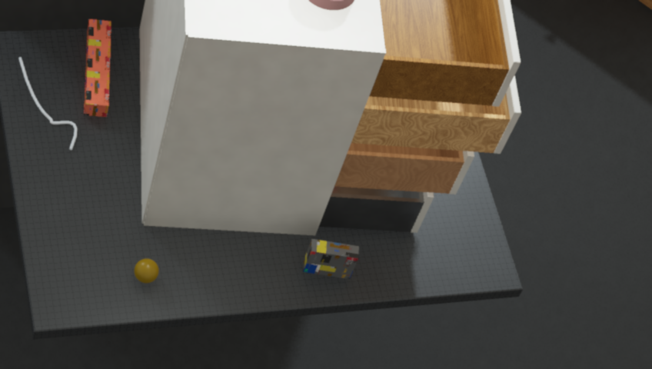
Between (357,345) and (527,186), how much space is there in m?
0.68

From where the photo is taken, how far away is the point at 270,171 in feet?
9.72

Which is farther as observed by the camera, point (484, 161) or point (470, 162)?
point (484, 161)

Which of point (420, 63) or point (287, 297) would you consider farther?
point (287, 297)

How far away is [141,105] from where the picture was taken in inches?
126.56

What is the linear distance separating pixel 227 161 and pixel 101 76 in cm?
40.6

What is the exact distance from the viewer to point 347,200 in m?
3.08

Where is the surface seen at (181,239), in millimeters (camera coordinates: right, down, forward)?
(-261, 99, 3074)

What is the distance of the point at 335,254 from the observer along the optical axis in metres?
3.04

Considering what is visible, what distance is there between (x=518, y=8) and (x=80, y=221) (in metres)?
1.92

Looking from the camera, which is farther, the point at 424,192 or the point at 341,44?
the point at 424,192

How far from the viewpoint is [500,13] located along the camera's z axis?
286.0cm

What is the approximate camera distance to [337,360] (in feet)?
12.72

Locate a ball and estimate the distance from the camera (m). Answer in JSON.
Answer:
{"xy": [146, 270], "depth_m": 2.974}

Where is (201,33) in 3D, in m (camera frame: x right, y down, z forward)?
(-0.194, -0.235, 2.652)

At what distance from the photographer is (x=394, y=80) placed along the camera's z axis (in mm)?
2795

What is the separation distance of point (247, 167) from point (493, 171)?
145.2 centimetres

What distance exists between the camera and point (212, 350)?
3822 mm
